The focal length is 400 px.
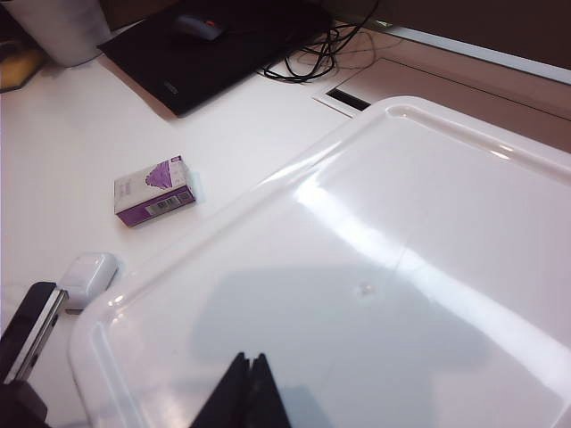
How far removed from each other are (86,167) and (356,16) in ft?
1.381

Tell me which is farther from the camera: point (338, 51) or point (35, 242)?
point (338, 51)

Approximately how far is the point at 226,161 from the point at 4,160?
369mm

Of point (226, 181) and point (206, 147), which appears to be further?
point (206, 147)

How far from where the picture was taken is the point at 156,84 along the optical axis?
586mm

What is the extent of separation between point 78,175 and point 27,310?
1.177 ft

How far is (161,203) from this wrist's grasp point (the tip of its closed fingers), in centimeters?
33.7

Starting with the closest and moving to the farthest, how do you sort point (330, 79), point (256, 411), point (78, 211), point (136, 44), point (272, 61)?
point (256, 411)
point (78, 211)
point (330, 79)
point (272, 61)
point (136, 44)

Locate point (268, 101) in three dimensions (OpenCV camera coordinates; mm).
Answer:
(-28, -143, 520)

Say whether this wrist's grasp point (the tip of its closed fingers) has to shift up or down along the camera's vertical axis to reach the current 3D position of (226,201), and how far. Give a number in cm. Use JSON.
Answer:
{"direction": "up", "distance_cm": 4.9}

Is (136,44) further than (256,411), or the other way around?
(136,44)

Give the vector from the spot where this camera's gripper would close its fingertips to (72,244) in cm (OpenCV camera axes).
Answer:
(-21.7, -0.4, 32.7)

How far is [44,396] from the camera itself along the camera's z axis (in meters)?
0.309

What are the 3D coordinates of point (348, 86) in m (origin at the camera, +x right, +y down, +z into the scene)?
(0.071, -0.154, 0.497)

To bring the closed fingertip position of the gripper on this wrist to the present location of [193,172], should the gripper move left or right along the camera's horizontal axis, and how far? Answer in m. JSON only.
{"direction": "left", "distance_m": 0.101}

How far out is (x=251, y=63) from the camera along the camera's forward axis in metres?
0.573

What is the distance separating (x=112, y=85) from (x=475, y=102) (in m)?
0.560

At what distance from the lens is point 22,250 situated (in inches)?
17.19

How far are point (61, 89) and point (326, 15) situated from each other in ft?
1.572

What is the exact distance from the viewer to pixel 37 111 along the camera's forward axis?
68.3cm

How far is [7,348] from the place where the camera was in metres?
0.178

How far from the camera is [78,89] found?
0.701 meters

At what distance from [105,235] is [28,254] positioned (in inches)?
3.46

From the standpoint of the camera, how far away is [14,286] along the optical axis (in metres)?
0.401

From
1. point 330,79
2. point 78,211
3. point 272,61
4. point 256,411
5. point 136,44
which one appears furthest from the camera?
point 136,44

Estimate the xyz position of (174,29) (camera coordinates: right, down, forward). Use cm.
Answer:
(-18.8, -29.7, 66.1)

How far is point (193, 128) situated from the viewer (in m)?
0.522
